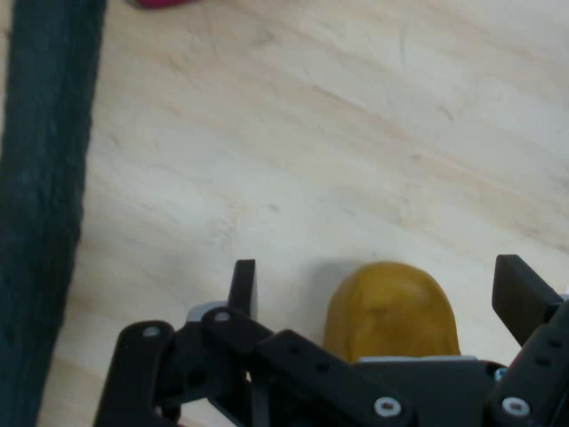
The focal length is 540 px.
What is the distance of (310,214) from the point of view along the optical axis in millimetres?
261

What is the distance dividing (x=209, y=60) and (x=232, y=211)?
0.261ft

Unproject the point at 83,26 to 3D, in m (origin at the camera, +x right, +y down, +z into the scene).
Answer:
(-0.089, -0.082, 0.240)

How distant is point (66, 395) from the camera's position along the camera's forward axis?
0.761 feet

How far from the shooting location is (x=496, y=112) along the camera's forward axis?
0.28 m

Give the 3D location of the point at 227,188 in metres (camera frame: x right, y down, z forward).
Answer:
(-0.028, -0.012, 0.260)

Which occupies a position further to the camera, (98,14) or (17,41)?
(98,14)

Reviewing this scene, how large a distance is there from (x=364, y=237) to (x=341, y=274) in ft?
0.07

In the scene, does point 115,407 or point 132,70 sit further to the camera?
point 132,70

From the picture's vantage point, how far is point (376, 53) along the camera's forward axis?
284 mm

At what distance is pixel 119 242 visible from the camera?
249 millimetres

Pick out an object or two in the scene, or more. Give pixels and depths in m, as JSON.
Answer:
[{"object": "potato", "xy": [391, 313], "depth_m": 0.215}]

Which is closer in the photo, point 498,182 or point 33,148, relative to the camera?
point 33,148

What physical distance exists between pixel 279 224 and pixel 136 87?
98 millimetres

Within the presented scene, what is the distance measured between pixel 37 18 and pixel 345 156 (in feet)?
0.49

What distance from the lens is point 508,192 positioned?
0.28 meters

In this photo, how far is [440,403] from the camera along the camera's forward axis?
0.10 m

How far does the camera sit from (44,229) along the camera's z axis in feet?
0.70
